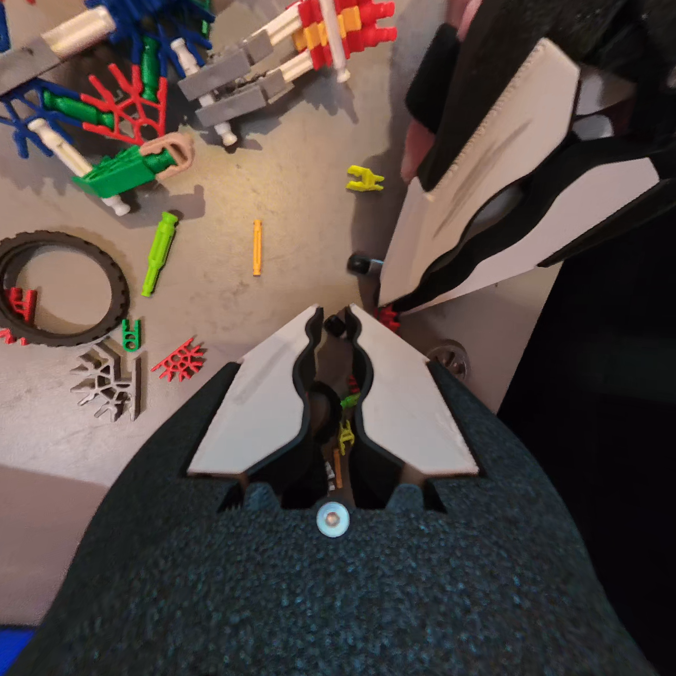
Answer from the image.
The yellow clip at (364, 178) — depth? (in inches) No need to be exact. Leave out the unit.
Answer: 6
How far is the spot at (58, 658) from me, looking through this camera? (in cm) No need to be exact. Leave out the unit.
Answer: 4
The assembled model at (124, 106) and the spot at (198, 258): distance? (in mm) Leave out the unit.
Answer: 56
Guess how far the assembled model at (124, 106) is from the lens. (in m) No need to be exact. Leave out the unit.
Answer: 0.10
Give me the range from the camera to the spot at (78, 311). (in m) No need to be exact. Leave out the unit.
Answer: 0.12
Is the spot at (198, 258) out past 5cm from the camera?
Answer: Yes.
